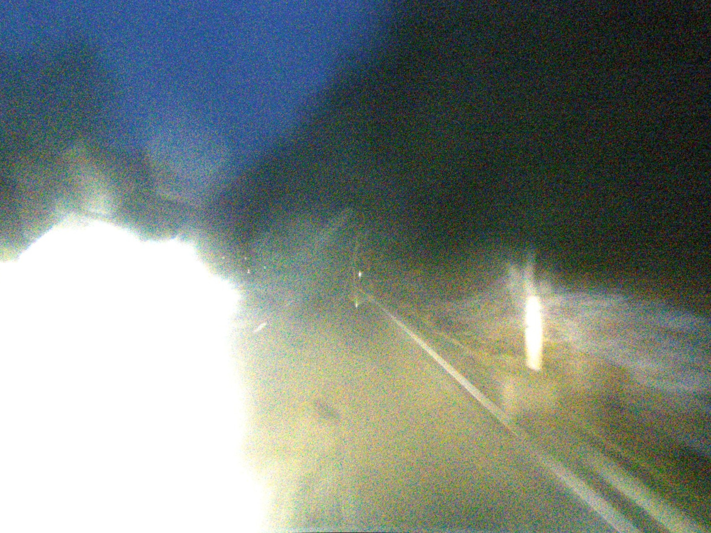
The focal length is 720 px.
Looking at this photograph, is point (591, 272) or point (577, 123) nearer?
point (591, 272)

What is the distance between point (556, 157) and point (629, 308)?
9.53m

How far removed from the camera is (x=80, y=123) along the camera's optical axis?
6057cm

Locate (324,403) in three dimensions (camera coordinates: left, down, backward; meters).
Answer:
(0.36, 1.51, -8.33)

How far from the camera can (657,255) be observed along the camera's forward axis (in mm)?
16117

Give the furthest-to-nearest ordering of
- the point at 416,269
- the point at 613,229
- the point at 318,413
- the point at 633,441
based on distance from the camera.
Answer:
the point at 416,269 > the point at 613,229 > the point at 318,413 > the point at 633,441

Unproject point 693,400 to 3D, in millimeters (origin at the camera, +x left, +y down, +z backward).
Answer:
(-3792, 1431, -8102)

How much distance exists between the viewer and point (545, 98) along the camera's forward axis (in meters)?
20.4

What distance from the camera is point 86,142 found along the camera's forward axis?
51.6m

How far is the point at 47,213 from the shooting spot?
49758 mm

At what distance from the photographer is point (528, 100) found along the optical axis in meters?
21.5

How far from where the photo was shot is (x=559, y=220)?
65.5ft

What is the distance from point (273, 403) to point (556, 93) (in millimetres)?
14618

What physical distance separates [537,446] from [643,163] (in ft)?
40.6

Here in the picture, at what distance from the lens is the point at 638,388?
28.7 feet

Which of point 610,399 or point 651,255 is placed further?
point 651,255

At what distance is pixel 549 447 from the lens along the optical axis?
6319mm

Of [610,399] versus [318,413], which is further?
[610,399]

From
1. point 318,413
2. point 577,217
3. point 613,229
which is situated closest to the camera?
point 318,413

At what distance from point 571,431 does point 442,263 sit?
37943 millimetres

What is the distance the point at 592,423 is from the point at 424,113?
94.5ft

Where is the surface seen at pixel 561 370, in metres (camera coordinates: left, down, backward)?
(-2.97, 1.44, -10.44)

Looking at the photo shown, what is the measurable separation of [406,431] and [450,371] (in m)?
4.03
